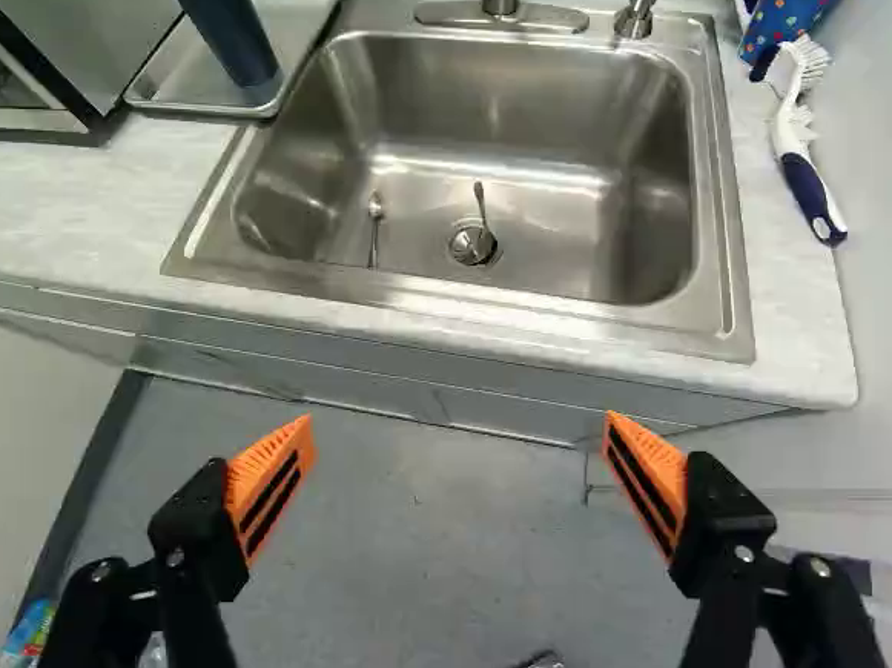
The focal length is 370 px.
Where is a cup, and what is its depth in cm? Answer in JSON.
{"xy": [224, 25], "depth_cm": 45.5}
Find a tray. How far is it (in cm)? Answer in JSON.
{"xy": [295, 20], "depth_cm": 58.1}
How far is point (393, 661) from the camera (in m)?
1.005
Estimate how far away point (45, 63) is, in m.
0.398
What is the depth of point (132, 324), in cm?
52.2
